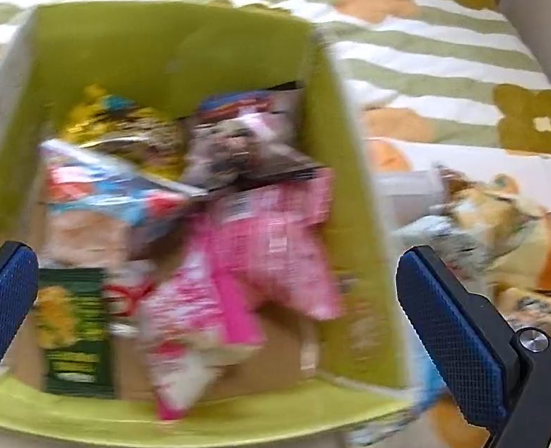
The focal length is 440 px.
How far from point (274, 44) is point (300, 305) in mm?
232

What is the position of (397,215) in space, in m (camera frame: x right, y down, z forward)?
(0.116, -0.005, 0.402)

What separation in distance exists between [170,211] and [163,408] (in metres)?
0.14

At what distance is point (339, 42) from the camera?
2.853ft

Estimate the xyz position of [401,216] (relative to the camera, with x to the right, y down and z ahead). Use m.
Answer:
(0.119, -0.004, 0.403)

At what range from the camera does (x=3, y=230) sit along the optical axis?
287 mm

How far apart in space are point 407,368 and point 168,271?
7.35 inches

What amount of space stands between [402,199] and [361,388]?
0.665ft

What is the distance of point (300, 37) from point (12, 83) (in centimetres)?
25.5

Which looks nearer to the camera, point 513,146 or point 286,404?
point 286,404

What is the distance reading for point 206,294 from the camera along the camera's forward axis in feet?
0.88

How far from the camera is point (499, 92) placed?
35.27 inches

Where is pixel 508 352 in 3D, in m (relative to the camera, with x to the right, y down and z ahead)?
(0.046, 0.028, 0.076)

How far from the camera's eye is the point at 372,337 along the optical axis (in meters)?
0.26

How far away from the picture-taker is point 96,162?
299mm

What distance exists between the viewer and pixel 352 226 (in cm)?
29.4

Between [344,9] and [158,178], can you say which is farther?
[344,9]

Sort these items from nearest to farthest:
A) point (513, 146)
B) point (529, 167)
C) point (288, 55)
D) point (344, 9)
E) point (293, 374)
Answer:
1. point (293, 374)
2. point (288, 55)
3. point (529, 167)
4. point (513, 146)
5. point (344, 9)

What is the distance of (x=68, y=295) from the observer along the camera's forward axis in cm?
26.7

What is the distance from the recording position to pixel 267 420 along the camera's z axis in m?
0.24

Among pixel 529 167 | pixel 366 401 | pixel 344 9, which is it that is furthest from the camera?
pixel 344 9

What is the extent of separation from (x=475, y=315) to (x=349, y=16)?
98.6 centimetres

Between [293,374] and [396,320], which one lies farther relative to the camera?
[293,374]
